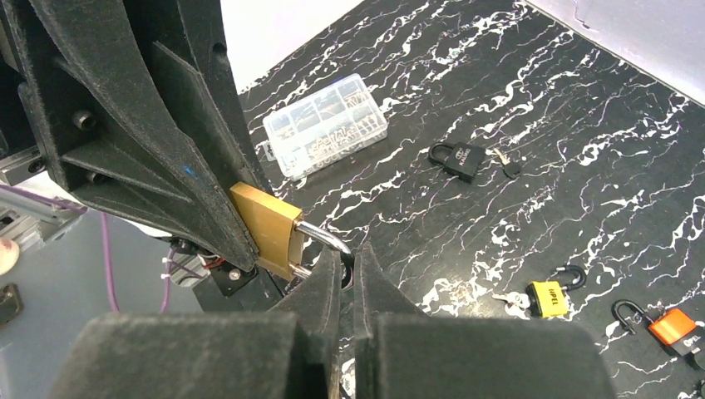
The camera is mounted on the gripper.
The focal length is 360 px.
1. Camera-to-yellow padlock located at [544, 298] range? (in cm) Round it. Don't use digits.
forty-eight centimetres
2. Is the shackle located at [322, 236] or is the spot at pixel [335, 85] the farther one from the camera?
the spot at pixel [335, 85]
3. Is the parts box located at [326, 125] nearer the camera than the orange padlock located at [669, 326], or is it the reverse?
the orange padlock
